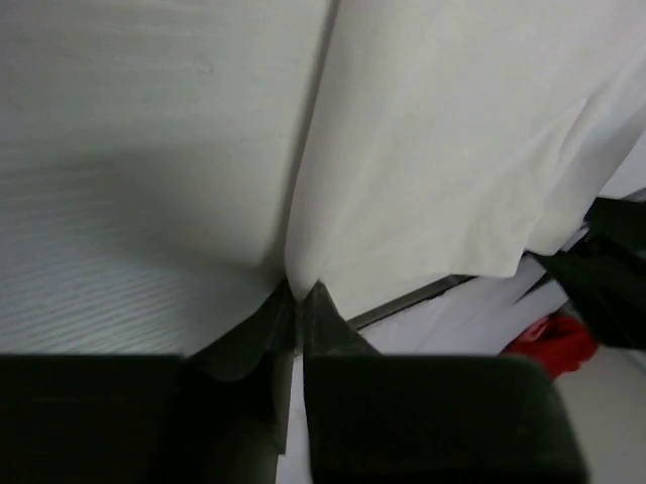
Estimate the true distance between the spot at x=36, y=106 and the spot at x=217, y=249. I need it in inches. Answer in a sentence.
Taking depth into account, the spot at x=36, y=106 and the spot at x=217, y=249 are 2.2 in apart.
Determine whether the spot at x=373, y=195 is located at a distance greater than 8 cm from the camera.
Yep
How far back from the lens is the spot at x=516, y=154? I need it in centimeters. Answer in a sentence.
Seen from the camera, the spot at x=516, y=154 lies at a depth of 17.5 cm.
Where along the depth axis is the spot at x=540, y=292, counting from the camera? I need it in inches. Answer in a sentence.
The spot at x=540, y=292 is at a depth of 19.7 in.
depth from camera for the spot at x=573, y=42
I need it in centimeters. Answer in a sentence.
Relative to the camera, the spot at x=573, y=42 sits at a depth of 13.9 cm.
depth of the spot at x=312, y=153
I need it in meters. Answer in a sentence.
Relative to the camera, the spot at x=312, y=153 sits at a depth of 0.105 m.
